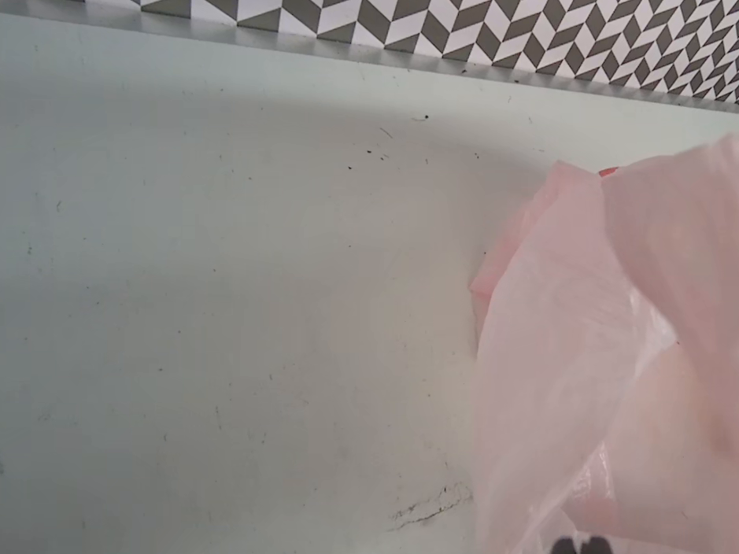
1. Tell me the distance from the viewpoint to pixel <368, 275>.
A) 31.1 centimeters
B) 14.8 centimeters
A
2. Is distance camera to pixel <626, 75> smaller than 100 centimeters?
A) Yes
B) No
A
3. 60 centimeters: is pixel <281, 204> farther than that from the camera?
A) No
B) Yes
A
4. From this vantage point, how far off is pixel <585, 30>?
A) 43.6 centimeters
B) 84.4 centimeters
A
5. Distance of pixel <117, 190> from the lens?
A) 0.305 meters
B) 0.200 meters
A
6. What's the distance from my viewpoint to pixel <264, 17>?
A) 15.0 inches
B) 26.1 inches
A
